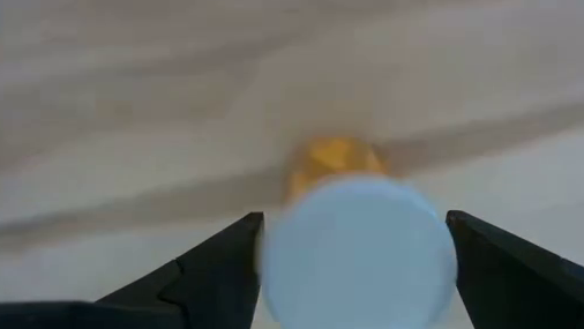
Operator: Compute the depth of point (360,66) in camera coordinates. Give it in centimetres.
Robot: Depth: 13.3 cm.
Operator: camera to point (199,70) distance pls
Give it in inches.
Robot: That's 5.3 in.
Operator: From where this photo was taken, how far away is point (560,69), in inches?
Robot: Depth: 5.2 in.
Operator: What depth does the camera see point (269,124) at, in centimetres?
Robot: About 14.0 cm.
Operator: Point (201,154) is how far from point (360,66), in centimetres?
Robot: They're about 6.7 cm apart.
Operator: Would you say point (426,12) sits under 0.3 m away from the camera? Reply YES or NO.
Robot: YES
